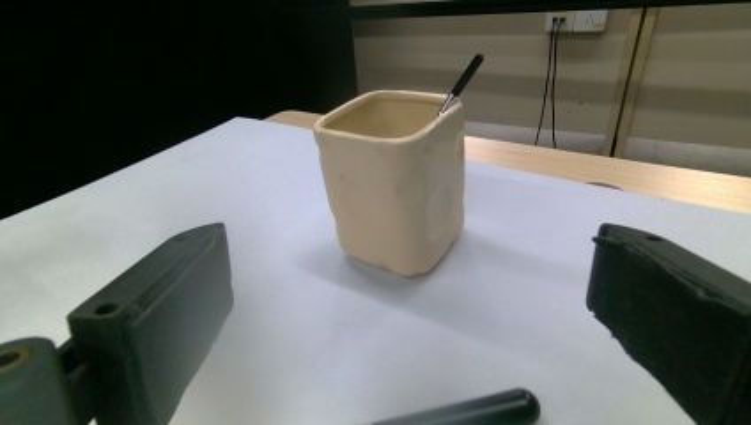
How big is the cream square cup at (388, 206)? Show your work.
Physical size ≈ 13.2 cm
Opposite edges: (388, 91), (388, 270)
Size in the image = 270 - 91 = 179 px
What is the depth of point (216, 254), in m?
0.080
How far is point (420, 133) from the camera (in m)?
0.215
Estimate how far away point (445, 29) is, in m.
1.436
